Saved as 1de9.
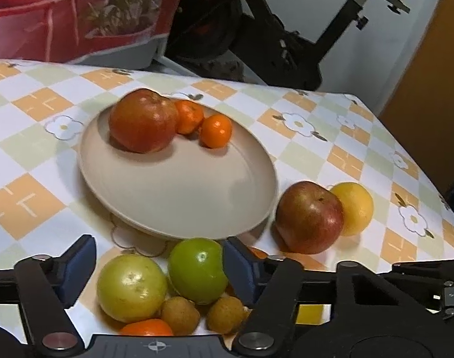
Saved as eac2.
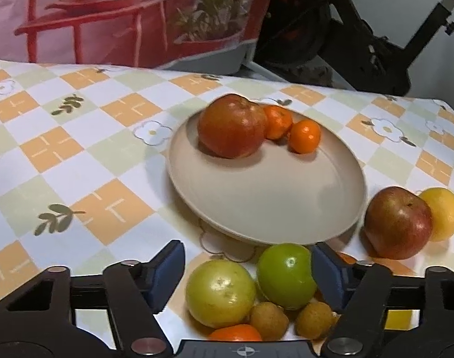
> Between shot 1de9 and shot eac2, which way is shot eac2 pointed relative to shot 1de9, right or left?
left
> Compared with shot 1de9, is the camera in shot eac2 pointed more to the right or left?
left
